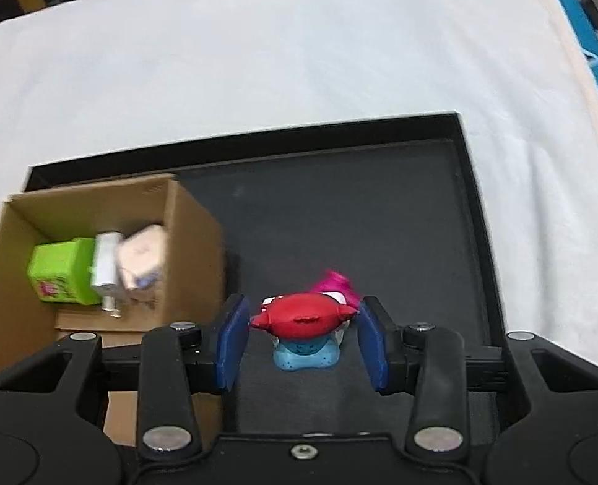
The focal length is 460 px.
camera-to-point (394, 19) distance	0.460 metres.
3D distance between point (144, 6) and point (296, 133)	0.373 metres.
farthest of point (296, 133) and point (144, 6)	Point (144, 6).
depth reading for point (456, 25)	0.439 metres.
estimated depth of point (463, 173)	0.349 metres.
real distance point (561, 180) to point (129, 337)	0.366 metres.
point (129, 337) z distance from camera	0.329 metres.
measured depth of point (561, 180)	0.336 metres.
